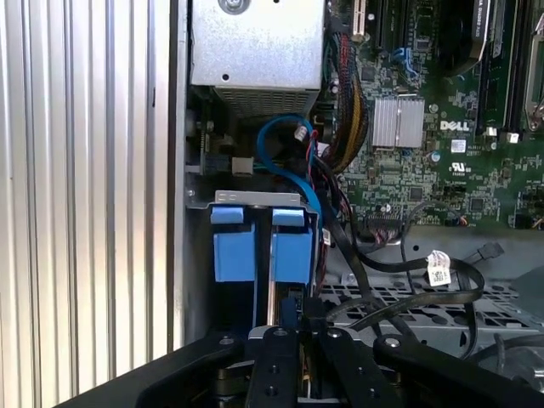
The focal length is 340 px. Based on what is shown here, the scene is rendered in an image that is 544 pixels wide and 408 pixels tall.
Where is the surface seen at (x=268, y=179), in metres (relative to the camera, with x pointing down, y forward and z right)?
(-0.020, 0.239, -0.003)

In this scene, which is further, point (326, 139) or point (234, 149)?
point (326, 139)

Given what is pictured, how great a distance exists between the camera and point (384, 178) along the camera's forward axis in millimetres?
307

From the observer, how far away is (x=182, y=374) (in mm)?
90

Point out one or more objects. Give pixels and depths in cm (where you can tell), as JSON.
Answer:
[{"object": "green motherboard", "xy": [427, 128], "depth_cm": 30.1}, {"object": "blue cable", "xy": [262, 144]}]

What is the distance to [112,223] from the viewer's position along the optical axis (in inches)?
13.16

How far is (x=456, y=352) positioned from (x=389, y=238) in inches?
4.15

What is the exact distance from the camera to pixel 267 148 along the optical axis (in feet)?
0.81

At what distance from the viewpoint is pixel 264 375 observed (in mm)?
86

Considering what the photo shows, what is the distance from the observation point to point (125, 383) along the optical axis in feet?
0.28

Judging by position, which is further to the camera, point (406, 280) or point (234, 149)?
point (406, 280)

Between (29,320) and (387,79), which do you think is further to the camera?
(29,320)

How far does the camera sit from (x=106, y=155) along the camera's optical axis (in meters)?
0.33

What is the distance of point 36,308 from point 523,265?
0.49 metres

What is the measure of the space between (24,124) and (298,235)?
312 millimetres

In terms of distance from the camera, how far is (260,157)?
23.7cm

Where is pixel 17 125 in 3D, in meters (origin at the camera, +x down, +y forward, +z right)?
(-0.081, 0.325, -0.250)

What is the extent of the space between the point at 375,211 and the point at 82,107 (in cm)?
29.8
